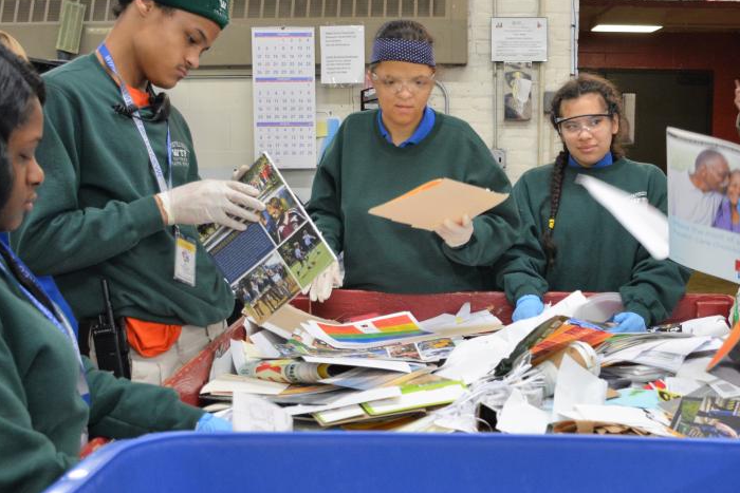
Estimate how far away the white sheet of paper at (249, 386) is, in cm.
204.9
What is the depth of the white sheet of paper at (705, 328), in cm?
254.5
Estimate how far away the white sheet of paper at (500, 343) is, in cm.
222.5
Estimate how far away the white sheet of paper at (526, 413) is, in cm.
183.2
